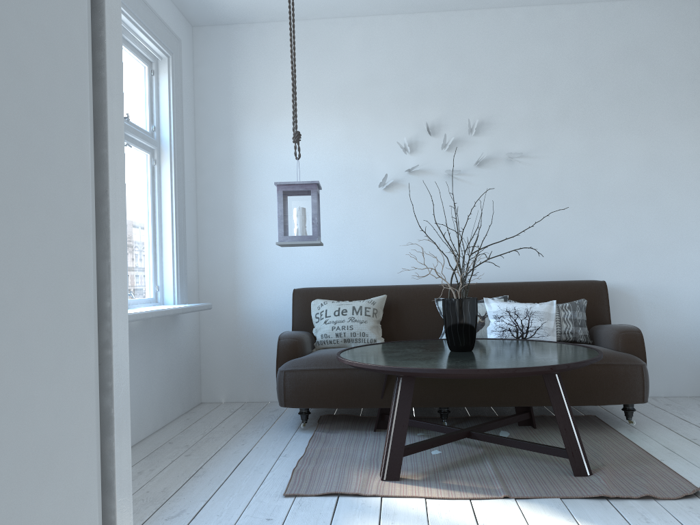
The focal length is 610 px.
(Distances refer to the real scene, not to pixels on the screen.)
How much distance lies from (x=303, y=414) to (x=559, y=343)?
151 cm

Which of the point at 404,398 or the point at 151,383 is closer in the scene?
the point at 404,398

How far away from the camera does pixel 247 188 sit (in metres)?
4.49

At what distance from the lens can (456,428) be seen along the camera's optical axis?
3116 mm

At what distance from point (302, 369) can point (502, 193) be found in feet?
6.45

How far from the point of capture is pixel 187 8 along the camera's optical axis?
424cm

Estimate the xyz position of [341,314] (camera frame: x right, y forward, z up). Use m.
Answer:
(-0.06, 3.97, -0.27)

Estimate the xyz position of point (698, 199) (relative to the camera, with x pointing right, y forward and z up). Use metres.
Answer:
(2.44, 4.25, 0.52)

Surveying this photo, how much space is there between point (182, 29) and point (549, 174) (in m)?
2.82

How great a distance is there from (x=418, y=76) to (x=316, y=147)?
2.97 feet

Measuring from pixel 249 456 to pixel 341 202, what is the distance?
6.72 ft

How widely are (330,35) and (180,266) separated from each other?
6.64 feet

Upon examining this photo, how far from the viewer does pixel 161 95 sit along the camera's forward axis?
12.8 ft

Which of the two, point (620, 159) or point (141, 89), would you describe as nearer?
point (141, 89)

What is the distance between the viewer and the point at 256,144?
4.49 meters

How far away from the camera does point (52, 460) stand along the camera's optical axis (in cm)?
58

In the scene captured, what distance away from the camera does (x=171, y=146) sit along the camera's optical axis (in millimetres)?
3919

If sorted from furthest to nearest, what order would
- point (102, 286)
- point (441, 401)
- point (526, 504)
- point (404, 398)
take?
point (441, 401) → point (404, 398) → point (526, 504) → point (102, 286)

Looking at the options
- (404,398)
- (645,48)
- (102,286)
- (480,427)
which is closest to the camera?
(102,286)

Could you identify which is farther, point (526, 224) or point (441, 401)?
point (526, 224)

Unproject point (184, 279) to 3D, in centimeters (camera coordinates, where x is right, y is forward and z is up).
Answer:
(-110, 405, -4)

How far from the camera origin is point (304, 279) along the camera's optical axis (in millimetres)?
4456

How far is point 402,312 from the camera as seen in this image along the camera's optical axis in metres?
4.12
